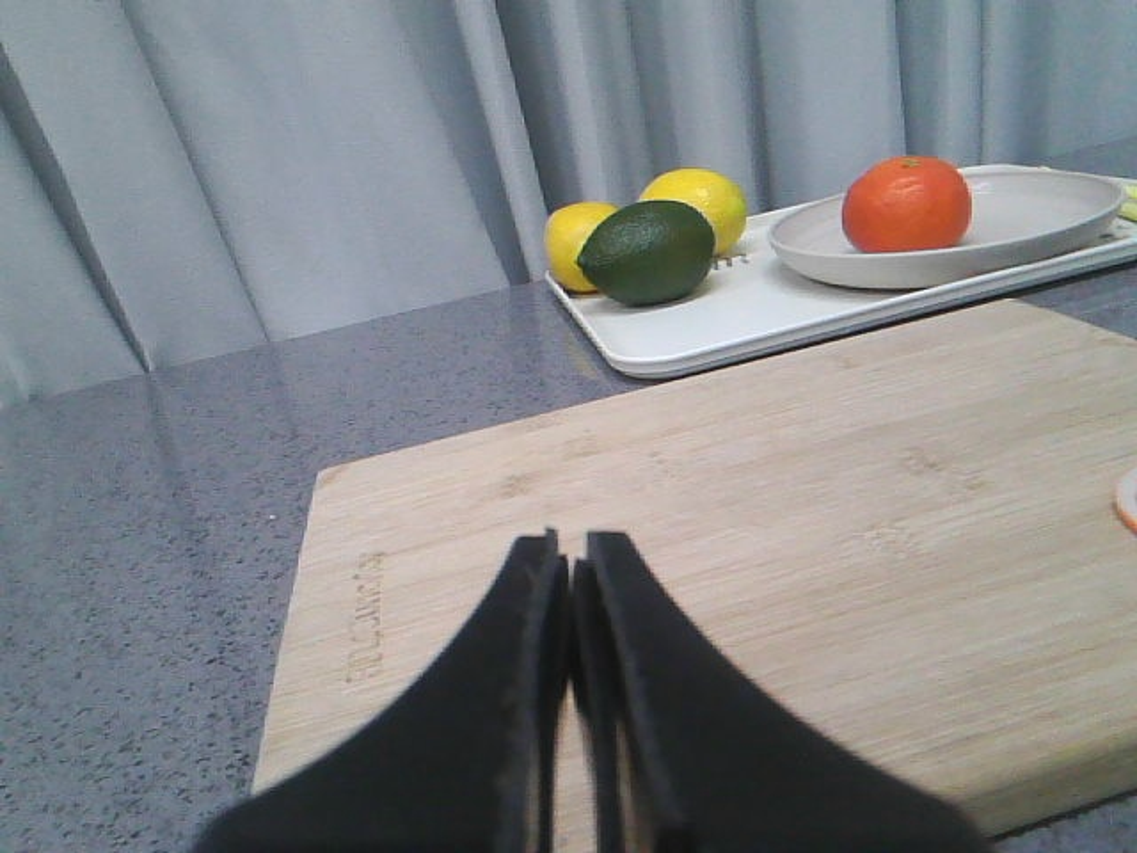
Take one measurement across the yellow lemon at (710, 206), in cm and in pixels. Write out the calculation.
True span ≈ 6.8 cm
Edge pixels: (665, 173), (742, 230)
Span in the image = √((742 − 665)² + (230 − 173)²) = 96 px
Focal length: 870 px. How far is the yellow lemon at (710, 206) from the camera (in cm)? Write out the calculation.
Distance = focal length × true span ÷ span in the image = 870 × 6.8 ÷ 96 = 61.6 cm
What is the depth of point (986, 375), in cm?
33.9
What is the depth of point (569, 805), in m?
0.195
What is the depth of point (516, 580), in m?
0.107
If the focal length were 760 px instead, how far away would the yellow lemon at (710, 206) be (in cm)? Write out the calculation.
Distance = focal length × true span ÷ span in the image = 760 × 6.8 ÷ 96 = 53.8 cm
